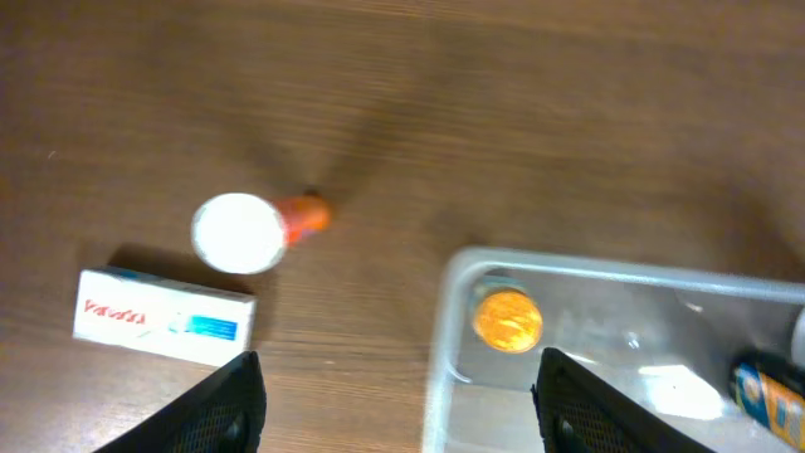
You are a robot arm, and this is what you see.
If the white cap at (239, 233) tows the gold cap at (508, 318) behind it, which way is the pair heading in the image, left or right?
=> left
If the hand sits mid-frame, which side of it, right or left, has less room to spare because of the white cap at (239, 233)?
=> left
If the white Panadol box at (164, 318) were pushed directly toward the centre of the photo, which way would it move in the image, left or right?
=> right
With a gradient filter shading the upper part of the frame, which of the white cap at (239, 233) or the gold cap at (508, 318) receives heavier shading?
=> the white cap
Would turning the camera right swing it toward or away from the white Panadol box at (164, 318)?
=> away from
